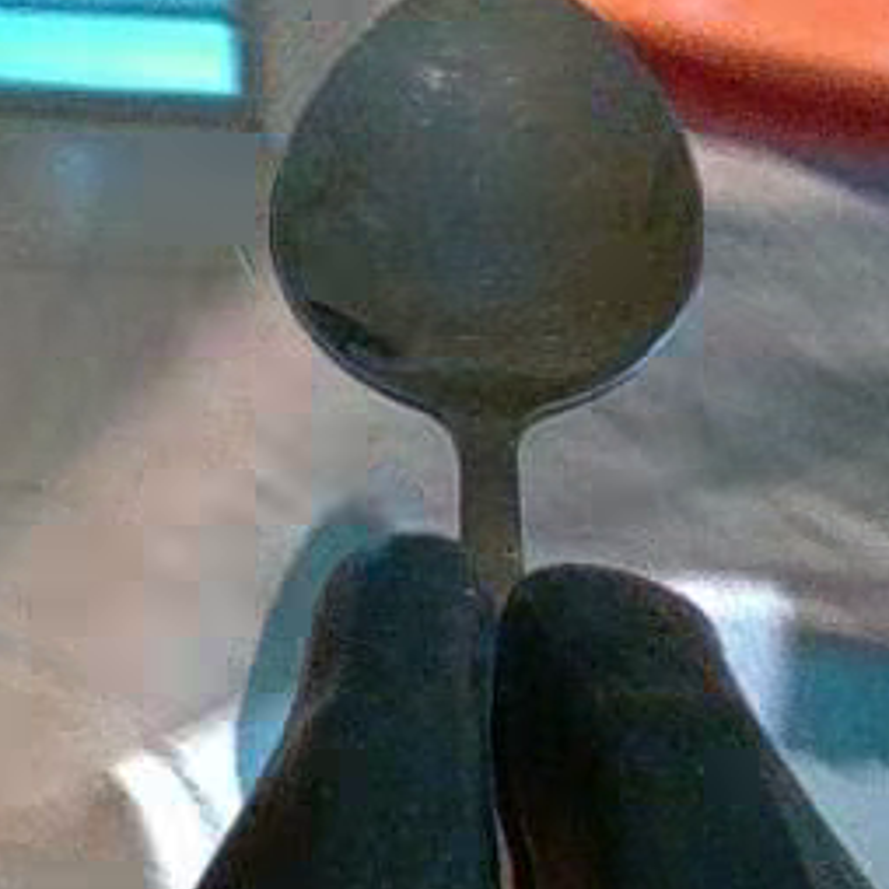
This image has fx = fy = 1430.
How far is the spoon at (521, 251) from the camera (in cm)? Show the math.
Physical span ~ 3.9 cm
Edge pixels: (352, 370), (684, 138)
Apparent span = sqrt((684 - 352)**2 + (370 - 138)**2) = 405 px
Depth = focal length * physical span / apparent span = 1430 * 3.9 / 405 = 13.8 cm
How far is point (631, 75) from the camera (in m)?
0.138
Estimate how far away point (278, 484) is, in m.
0.241
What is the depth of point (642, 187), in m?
0.136
